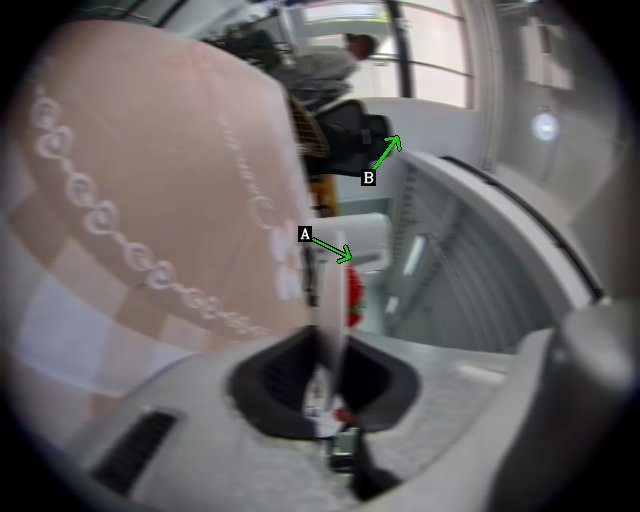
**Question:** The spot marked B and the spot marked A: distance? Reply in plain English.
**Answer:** I'd say 376.5 cm.

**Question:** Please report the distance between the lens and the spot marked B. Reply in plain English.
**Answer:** It's about 266.9 cm away.

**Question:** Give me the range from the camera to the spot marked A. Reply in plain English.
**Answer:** Approximately 49.0 cm.

